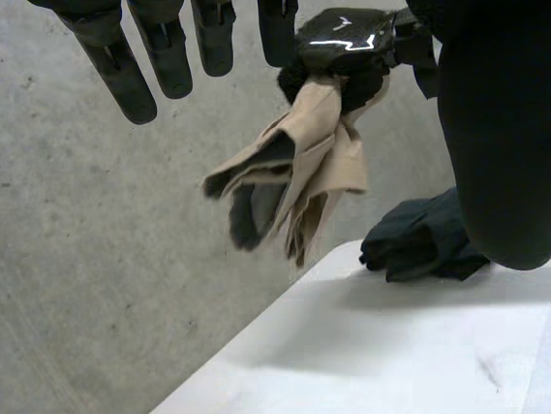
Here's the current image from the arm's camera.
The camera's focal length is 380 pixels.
Give an estimate of the distance between the surface at (133, 150) and the surface at (337, 365). In millimeters, please.
=> Approximately 518 millimeters.
Is it the case that the surface at (252, 80) lies farther from the camera than the surface at (133, 150)? Answer yes or no.
=> Yes.
What is the range offset of the surface at (13, 171) behind the surface at (337, 365) (millimeters)?
=> Approximately 123 millimeters.
